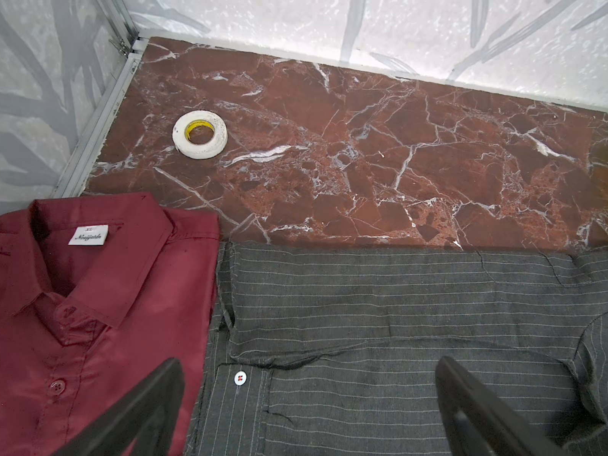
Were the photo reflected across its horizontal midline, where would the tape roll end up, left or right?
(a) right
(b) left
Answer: (b) left
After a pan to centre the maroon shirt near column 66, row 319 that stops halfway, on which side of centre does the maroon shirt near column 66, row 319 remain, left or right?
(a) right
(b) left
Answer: (b) left
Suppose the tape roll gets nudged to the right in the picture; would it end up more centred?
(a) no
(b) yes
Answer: (b) yes
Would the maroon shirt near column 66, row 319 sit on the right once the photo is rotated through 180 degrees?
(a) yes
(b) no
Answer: (a) yes
